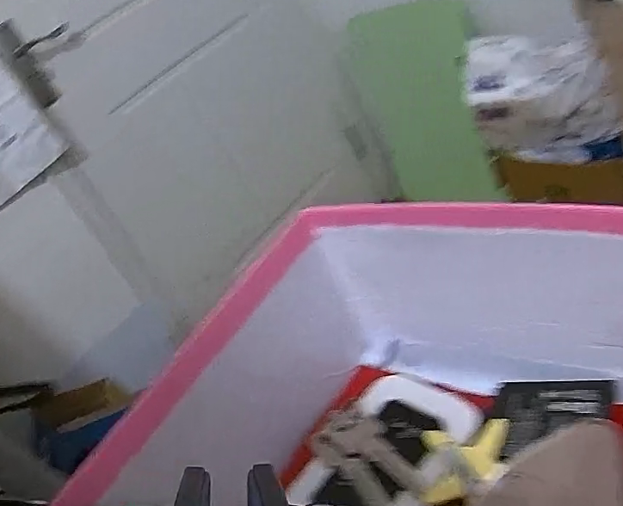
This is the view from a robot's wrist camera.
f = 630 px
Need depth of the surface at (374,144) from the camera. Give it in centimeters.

192.9 cm from the camera.

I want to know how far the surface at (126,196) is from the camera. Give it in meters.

Depth: 1.369 m.

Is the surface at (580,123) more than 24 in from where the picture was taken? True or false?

True.

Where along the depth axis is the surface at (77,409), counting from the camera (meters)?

Depth: 1.140 m.

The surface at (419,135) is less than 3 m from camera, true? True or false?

True.

